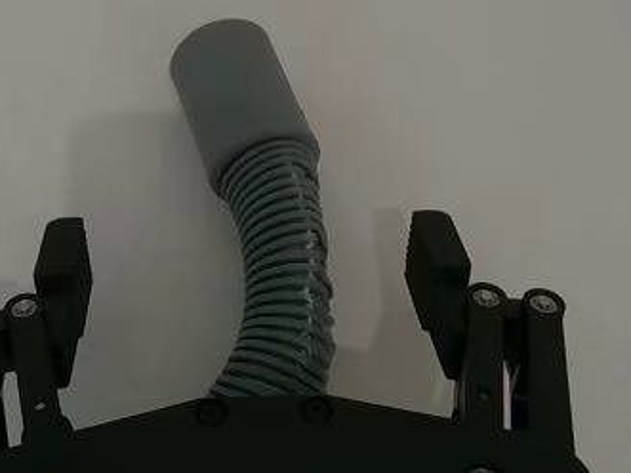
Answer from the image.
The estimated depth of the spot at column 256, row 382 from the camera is 156 mm.
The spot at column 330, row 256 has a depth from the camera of 192 mm.
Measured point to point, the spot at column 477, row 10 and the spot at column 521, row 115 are 46 mm apart.
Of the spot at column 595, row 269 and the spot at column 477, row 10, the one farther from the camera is the spot at column 477, row 10.
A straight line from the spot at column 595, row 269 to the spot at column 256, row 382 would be 91 mm long.
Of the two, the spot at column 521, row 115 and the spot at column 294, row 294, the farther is the spot at column 521, row 115.
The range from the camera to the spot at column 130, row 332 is 177 mm.
